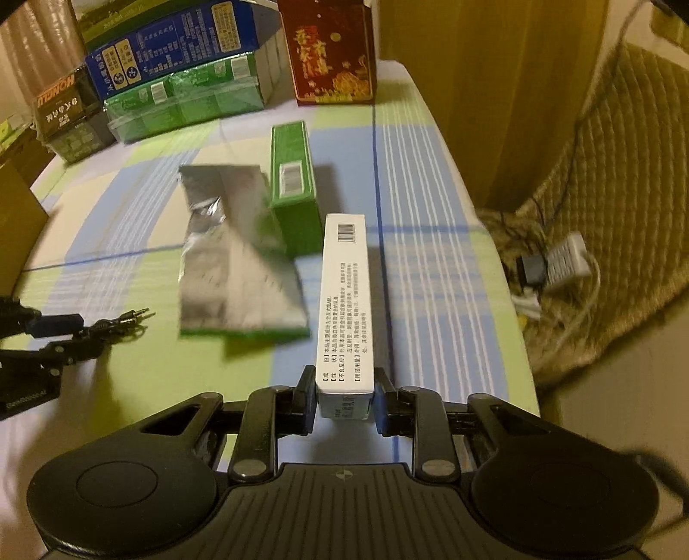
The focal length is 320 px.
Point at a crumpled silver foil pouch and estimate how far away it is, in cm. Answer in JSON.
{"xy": [241, 267], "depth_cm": 19.9}
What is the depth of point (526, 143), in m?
0.625
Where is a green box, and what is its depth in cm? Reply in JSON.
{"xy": [295, 181], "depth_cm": 20.8}
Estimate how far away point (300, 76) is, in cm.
34.3
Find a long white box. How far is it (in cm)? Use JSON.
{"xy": [345, 302], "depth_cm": 14.8}
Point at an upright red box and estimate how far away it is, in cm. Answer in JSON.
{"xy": [332, 52], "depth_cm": 30.2}
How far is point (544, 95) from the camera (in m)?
0.508
